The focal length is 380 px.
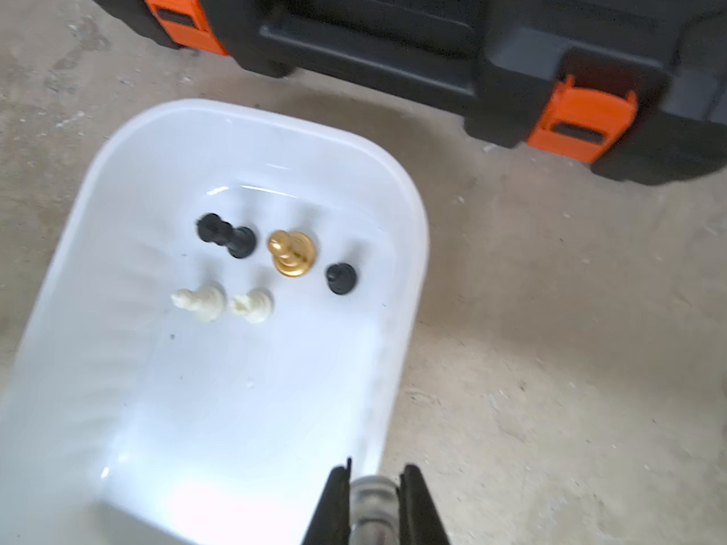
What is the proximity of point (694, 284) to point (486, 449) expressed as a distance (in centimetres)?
14.6

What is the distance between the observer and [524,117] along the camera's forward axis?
0.191m

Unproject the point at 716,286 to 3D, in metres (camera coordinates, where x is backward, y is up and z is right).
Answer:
(-0.210, -0.007, 0.198)

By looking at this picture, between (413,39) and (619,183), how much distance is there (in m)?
0.144

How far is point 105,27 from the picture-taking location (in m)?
0.278

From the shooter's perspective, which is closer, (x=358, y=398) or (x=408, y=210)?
(x=408, y=210)

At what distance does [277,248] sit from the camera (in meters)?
0.197

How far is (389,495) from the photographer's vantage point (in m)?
0.084

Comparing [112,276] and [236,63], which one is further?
[236,63]

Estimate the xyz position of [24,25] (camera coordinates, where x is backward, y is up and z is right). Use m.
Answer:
(-0.285, 0.169, -0.248)

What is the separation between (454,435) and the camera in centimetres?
21.1

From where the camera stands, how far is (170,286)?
0.238 m

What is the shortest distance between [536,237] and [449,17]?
124 mm

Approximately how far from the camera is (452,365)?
0.217 metres

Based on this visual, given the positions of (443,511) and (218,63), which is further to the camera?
(218,63)

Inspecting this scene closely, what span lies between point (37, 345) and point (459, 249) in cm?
21.4

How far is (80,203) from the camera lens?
18.2cm

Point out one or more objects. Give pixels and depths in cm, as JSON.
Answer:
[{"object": "storage box", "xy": [63, 343], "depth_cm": 18.6}]
